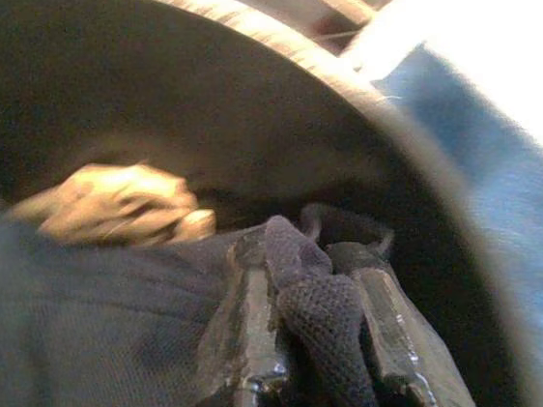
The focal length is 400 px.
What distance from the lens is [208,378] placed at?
60 mm

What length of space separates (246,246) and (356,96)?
89 mm

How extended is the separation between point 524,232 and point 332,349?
0.858ft

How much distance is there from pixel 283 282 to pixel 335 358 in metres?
0.02

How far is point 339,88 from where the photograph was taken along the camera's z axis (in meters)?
0.15

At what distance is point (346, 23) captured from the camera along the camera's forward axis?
356 millimetres

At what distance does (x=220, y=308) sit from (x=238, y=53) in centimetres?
11.6

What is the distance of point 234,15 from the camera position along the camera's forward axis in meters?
0.14

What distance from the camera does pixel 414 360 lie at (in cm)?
5.8

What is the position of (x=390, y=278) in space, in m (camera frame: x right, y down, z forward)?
(0.023, 0.014, 0.074)

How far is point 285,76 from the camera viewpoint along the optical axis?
158mm

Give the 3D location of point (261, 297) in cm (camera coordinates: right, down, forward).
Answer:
(-0.2, 1.6, 6.9)

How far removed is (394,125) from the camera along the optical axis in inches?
5.81

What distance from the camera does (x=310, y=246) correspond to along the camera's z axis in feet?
0.28

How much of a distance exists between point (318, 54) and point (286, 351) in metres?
0.12

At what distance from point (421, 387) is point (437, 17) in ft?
0.84

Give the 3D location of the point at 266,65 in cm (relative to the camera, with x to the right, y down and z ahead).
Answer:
(-0.2, -5.5, 15.7)

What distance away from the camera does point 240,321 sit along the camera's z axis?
65 millimetres
